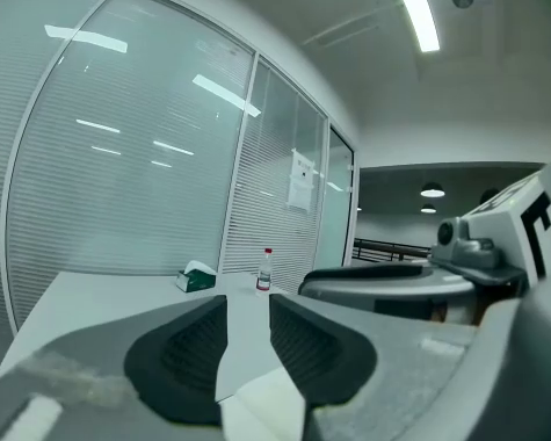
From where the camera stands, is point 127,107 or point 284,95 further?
point 284,95

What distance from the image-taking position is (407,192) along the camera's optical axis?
397.7cm

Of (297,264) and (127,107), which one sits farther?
(297,264)

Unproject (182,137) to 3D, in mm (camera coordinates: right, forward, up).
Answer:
(-456, 739, 418)

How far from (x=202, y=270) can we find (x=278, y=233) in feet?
2.373

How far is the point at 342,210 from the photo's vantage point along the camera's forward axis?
2.259m

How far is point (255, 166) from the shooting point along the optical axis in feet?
3.622

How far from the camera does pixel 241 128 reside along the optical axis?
988 millimetres

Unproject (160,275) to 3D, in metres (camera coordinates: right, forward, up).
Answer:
(-0.546, 0.723, -0.281)

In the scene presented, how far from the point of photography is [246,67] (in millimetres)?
971

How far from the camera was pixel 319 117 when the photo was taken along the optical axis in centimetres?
169.4

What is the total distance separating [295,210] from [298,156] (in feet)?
1.524

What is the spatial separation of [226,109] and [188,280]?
3.142ft

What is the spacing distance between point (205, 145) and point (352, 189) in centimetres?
217.0

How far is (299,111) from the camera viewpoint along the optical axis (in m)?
1.430

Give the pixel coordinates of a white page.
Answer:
[259,420]

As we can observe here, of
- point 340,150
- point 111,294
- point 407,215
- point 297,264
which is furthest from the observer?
point 407,215

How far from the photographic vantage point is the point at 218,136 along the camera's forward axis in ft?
2.915
